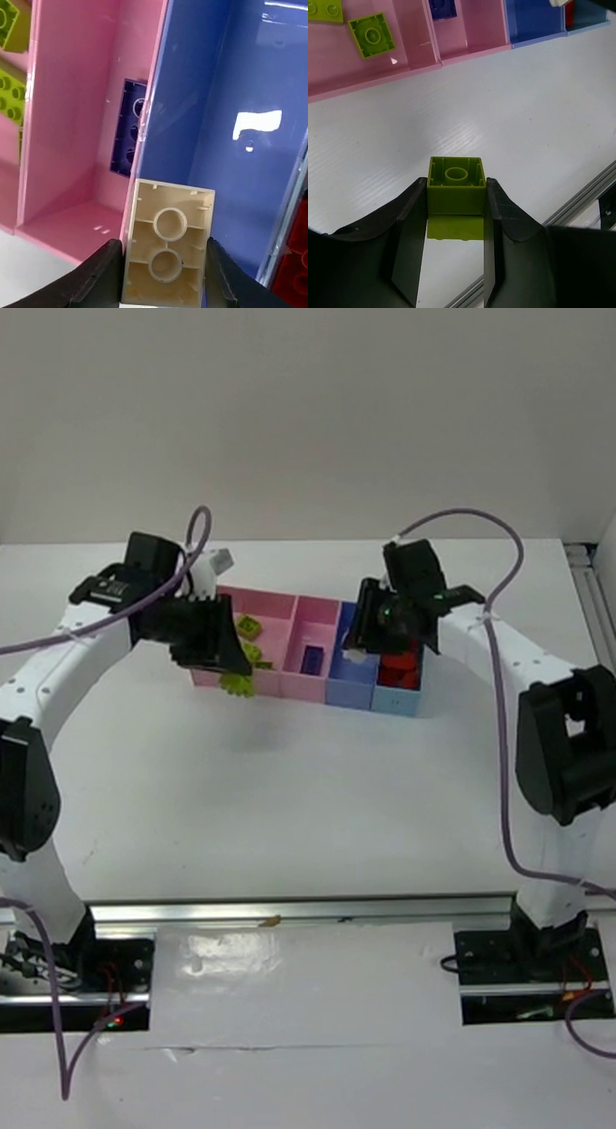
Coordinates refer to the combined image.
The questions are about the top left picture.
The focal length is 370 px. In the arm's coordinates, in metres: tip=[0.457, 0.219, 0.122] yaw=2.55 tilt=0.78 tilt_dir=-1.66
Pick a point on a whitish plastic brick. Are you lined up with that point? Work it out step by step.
Whitish plastic brick: pixel (168, 241)
Where the gripper would land if it went straight down: (163, 248)
Gap right in the picture ≈ 0.006 m
Gap up in the picture ≈ 0.005 m
Picture right, in the arm's axes = (cos(yaw), sin(yaw)) = (cos(2.55), sin(2.55)) = (-0.830, 0.558)
Picture up, in the arm's axes = (-sin(yaw), cos(yaw)) = (-0.558, -0.830)
Move = gap right * picture right + gap up * picture up = 0.006 * (-0.830, 0.558) + 0.005 * (-0.558, -0.830) = (-0.008, -0.001) m
Goal = tip + move = (0.457, 0.219) + (-0.008, -0.001) = (0.449, 0.218) m
Distance to move = sqrt((-0.008)^2 + (-0.001)^2) = 0.008 m
Lined up (within 0.02 m)? 0.008 < 0.02, so yes
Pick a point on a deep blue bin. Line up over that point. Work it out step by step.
Deep blue bin: pixel (262, 194)
Where the gripper would land if it went straight down: (163, 248)
Gap right in the picture ≈ 0.017 m
Gap up in the picture ≈ 0.007 m
Picture right, in the arm's axes = (cos(yaw), sin(yaw)) = (cos(2.55), sin(2.55)) = (-0.830, 0.558)
Picture up, in the arm's axes = (-sin(yaw), cos(yaw)) = (-0.558, -0.830)
Move = gap right * picture right + gap up * picture up = 0.017 * (-0.830, 0.558) + 0.007 * (-0.558, -0.830) = (-0.018, 0.004) m
Goal = tip + move = (0.457, 0.219) + (-0.018, 0.004) = (0.439, 0.223) m
Distance to move = sqrt((-0.018)^2 + 0.004^2) = 0.018 m
Lined up to begin with (within 0.02 m)? 0.018 < 0.02, so yes
